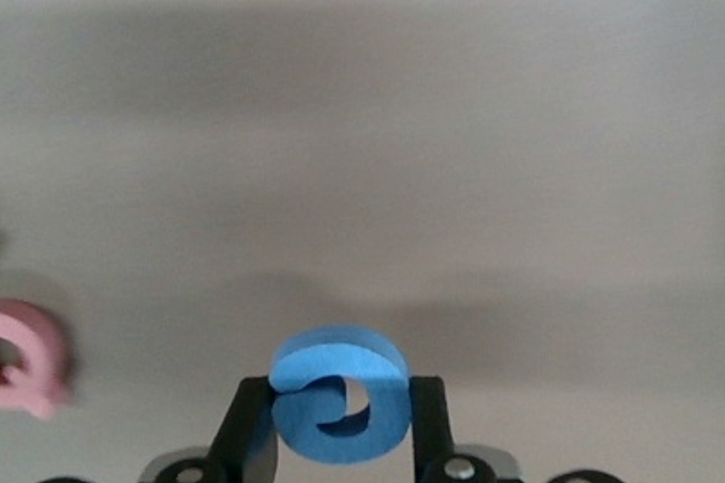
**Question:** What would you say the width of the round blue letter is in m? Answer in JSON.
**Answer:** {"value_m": 0.030}

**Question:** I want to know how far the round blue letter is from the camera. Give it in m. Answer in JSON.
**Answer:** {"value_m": 0.153}

